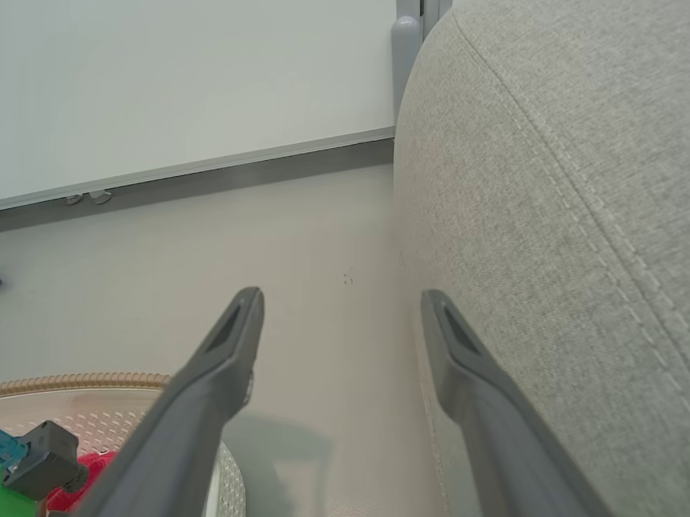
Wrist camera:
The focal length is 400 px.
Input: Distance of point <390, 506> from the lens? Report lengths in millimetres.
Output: About 359 mm.
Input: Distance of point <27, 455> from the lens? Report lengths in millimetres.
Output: About 213 mm.
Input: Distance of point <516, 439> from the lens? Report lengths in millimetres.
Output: About 66 mm.
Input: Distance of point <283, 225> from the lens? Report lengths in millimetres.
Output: About 635 mm.
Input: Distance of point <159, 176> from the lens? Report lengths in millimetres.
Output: About 673 mm.
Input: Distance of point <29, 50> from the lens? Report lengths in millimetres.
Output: About 506 mm.
